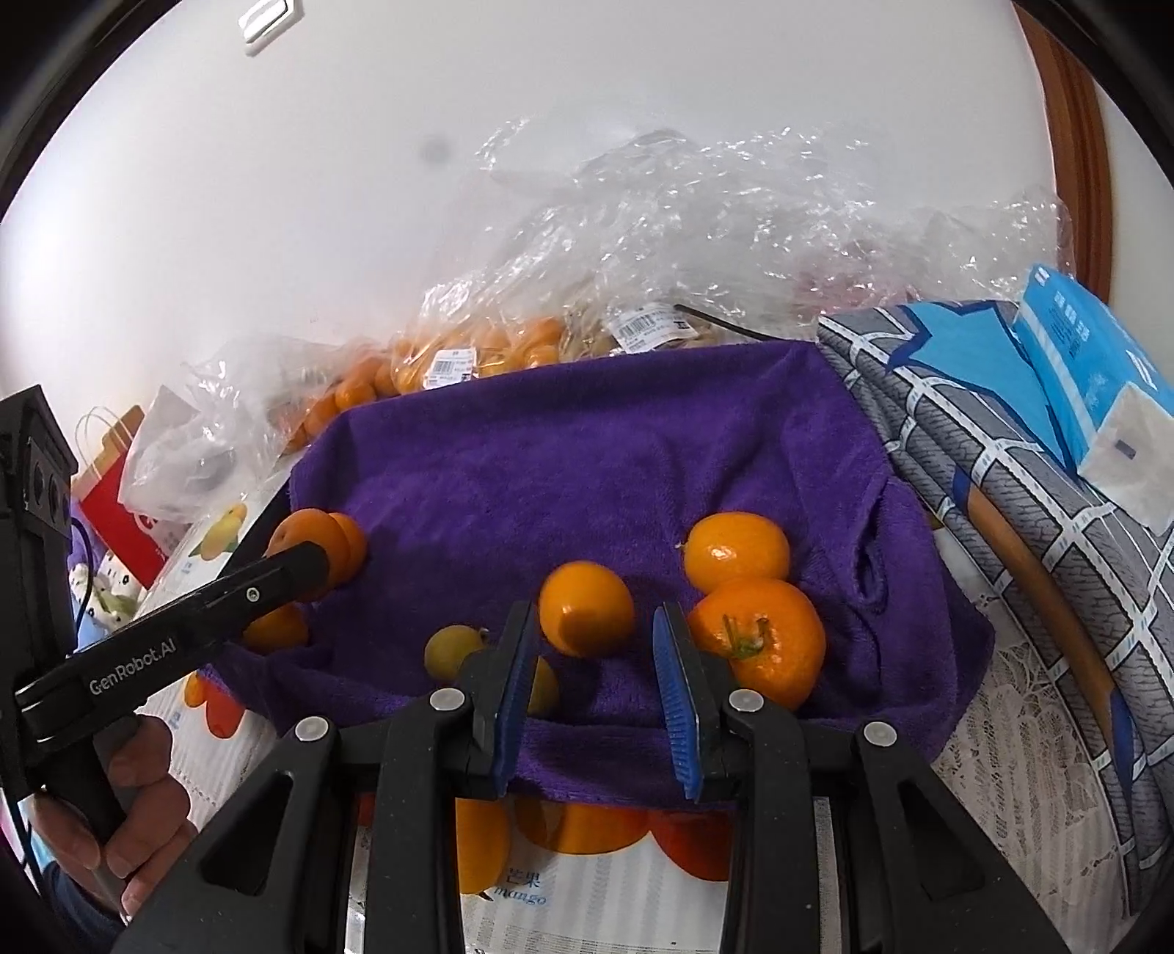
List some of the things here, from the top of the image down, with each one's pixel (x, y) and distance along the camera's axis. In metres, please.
1. clear plastic bag: [774, 233], 0.290 m
2. orange fruit: [541, 354], 0.312 m
3. orange fruit: [384, 384], 0.389 m
4. orange fruit: [351, 392], 0.373 m
5. orange fruit: [326, 409], 0.364 m
6. purple towel: [465, 497], 0.239 m
7. orange fruit: [356, 539], 0.211 m
8. orange fruit: [720, 548], 0.141 m
9. orange fruit: [586, 610], 0.134 m
10. orange fruit: [773, 638], 0.102 m
11. orange fruit: [569, 828], 0.111 m
12. orange fruit: [483, 834], 0.099 m
13. orange fruit: [699, 843], 0.099 m

